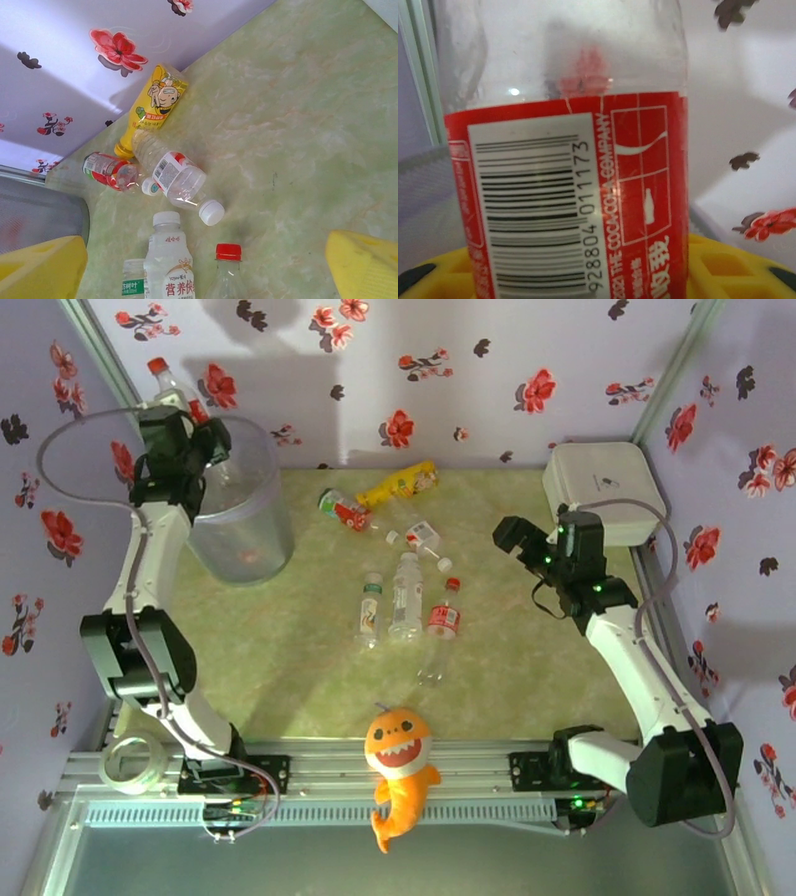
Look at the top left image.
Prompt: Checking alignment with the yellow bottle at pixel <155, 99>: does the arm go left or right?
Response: left

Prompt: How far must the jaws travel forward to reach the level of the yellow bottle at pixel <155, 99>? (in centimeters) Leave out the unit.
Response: 36.5

